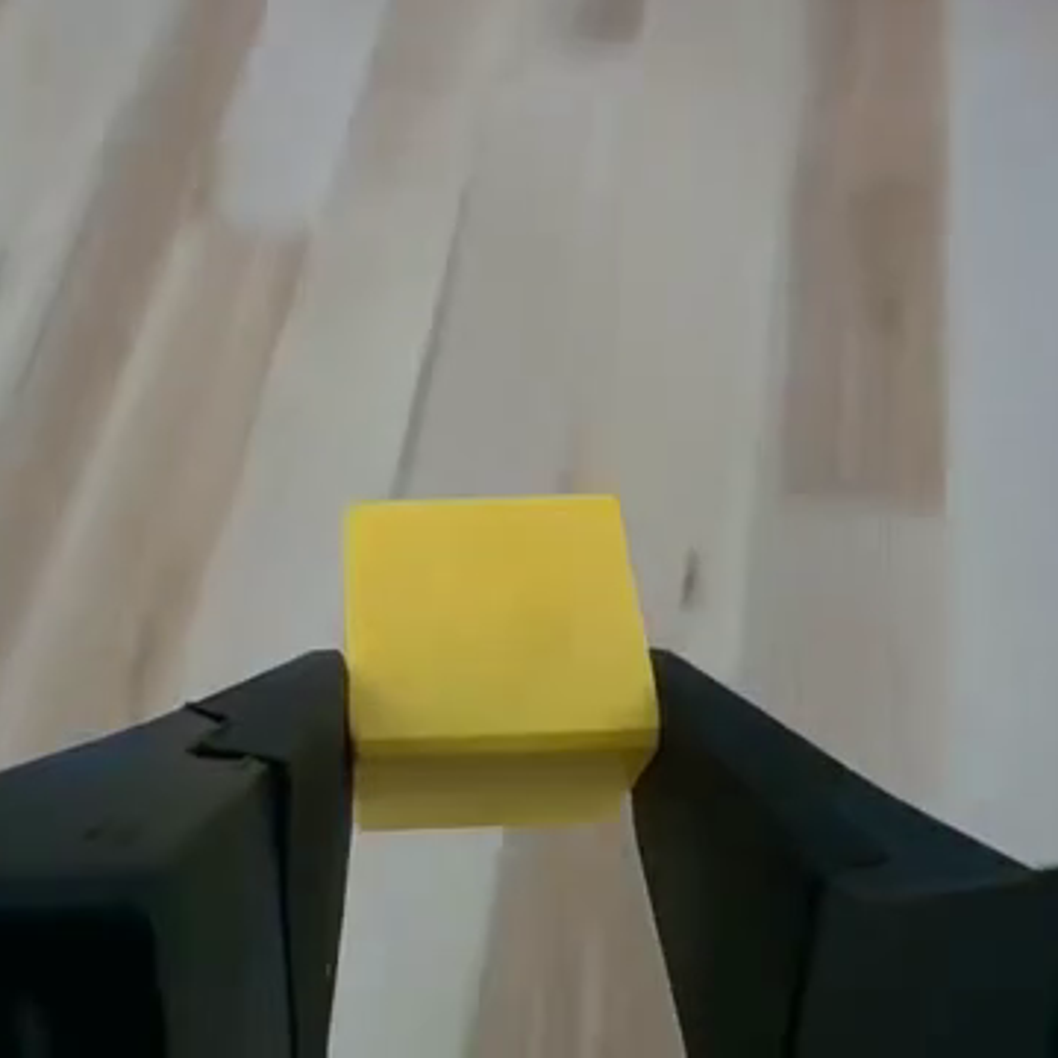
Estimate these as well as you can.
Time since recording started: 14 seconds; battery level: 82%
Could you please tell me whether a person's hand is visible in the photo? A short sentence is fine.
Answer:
No, there is no person's hand visible in the photo.
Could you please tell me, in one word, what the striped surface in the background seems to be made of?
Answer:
Wood
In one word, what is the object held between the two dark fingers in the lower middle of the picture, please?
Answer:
Block
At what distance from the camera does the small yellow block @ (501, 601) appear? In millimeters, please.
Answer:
Depth: 99mm.
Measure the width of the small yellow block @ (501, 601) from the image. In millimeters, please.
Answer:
Approximately 30mm.
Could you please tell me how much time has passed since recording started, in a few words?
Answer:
14 seconds
